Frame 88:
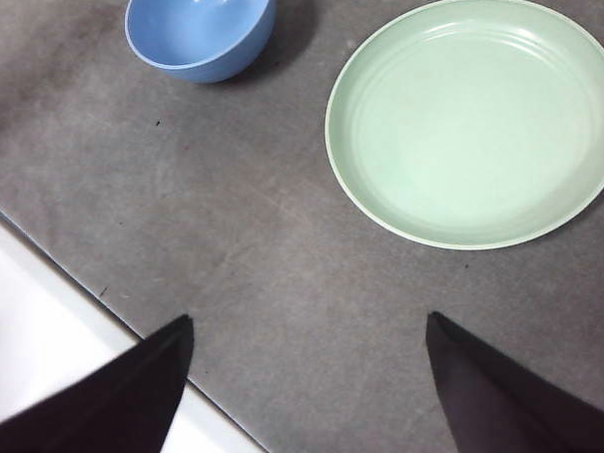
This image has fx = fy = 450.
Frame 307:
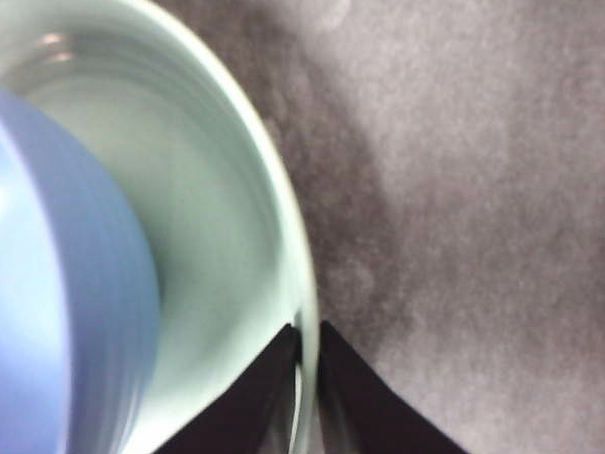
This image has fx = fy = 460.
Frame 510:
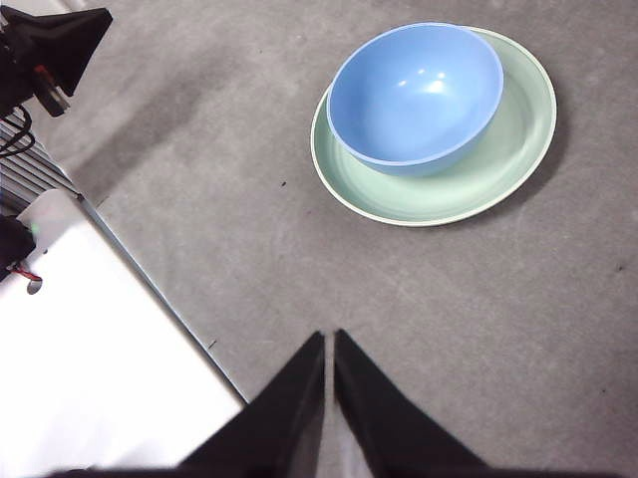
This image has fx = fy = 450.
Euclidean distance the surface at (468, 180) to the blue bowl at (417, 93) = 10 centimetres
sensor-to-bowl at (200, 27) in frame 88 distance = 43 centimetres
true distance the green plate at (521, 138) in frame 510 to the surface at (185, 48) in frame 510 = 40 centimetres
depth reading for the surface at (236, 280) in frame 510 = 39 centimetres
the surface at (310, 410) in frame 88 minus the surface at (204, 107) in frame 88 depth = -10 centimetres
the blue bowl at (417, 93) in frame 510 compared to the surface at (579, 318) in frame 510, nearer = the surface at (579, 318) in frame 510
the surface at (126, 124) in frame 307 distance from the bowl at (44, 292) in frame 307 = 6 centimetres
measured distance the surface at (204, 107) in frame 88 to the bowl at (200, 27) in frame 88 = 9 centimetres
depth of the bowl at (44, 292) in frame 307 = 16 centimetres
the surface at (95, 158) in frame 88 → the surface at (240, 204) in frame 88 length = 16 centimetres
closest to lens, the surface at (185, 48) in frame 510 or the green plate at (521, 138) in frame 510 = the green plate at (521, 138) in frame 510
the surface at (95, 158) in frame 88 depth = 42 centimetres
